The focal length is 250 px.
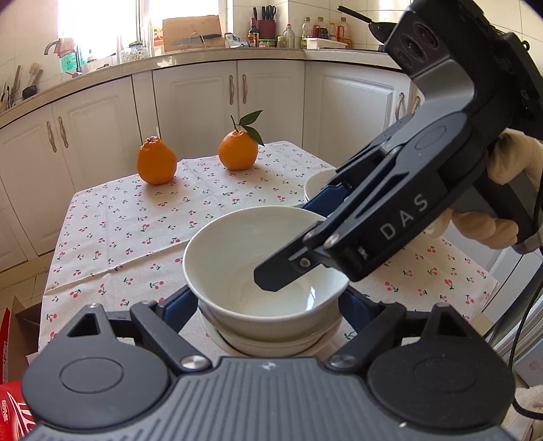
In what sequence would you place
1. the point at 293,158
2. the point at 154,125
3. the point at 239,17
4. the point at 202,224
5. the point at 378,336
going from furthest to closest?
1. the point at 239,17
2. the point at 154,125
3. the point at 293,158
4. the point at 202,224
5. the point at 378,336

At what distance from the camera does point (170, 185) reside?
0.47 m

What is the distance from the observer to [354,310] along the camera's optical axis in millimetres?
111

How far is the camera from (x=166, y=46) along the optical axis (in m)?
1.08

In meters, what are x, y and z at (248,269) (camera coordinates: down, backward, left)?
(0.031, -0.189, 0.015)

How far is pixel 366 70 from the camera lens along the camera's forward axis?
0.81 m

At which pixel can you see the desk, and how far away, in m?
[111,234], 0.341 m

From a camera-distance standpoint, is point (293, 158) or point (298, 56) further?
point (298, 56)

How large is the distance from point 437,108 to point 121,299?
13.23 inches

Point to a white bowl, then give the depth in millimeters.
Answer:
[232, 257], 183 millimeters

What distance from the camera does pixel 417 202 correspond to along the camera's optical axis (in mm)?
77

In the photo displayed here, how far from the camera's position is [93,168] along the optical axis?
90.8 cm

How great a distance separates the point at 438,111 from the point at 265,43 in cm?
156.0

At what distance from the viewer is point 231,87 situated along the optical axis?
1032 millimetres

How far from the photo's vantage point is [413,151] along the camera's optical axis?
94mm

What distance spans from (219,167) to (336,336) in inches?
16.64

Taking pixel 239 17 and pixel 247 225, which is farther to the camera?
pixel 239 17

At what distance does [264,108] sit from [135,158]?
2.193 feet

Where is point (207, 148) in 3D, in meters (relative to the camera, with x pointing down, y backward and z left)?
(-0.386, -1.152, 0.295)
